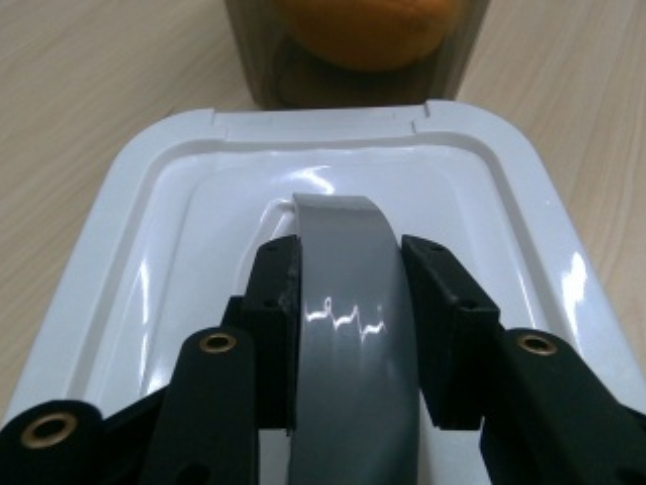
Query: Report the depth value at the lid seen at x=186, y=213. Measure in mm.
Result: The depth is 172 millimetres.
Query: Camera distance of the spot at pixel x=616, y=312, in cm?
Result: Approximately 19.1 centimetres.
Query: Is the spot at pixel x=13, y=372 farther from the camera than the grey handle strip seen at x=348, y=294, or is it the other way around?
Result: Farther: the spot at pixel x=13, y=372
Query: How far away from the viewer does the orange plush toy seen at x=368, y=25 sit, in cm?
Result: 20.1 centimetres or so.
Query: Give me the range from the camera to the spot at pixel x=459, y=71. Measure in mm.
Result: 233 millimetres.
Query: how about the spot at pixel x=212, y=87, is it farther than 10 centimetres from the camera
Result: yes
